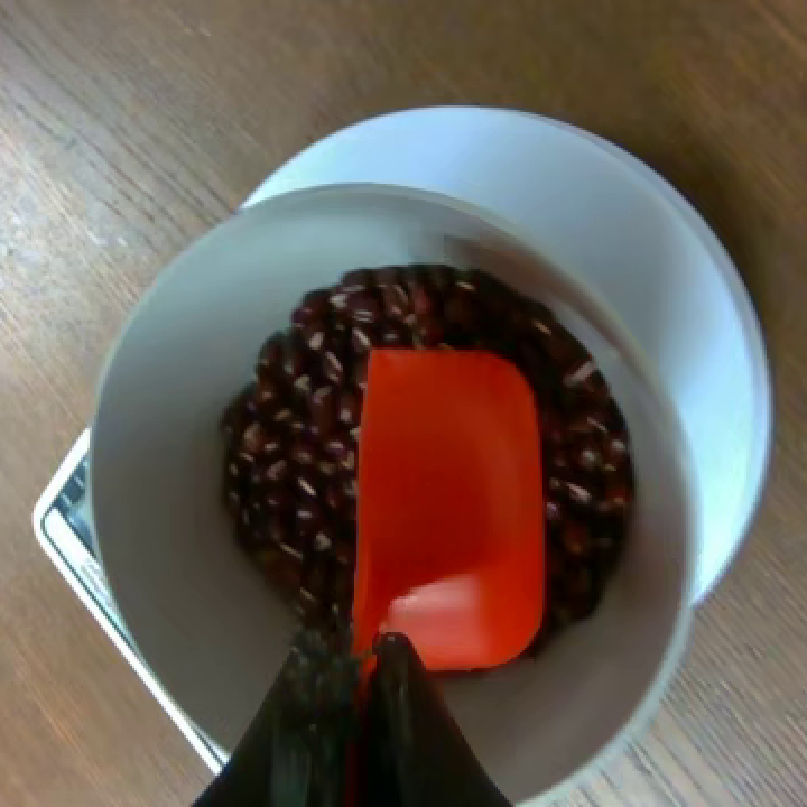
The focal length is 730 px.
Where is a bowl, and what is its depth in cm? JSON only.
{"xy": [548, 713], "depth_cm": 13.8}
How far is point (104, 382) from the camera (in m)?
0.151
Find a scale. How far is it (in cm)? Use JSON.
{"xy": [509, 160], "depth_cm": 16.0}
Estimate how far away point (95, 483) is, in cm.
15.8
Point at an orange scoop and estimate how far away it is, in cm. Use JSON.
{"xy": [449, 581], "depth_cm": 12.0}
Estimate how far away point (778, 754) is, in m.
0.191
